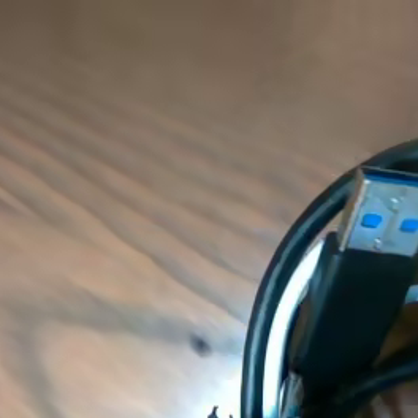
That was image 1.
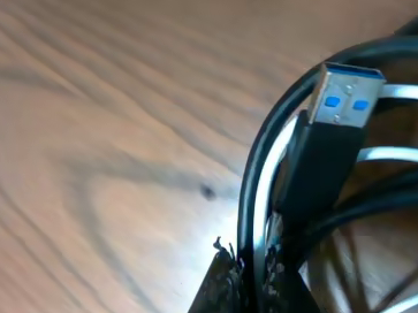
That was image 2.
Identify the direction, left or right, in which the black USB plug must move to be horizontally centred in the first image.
left
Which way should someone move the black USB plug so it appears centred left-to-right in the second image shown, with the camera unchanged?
left
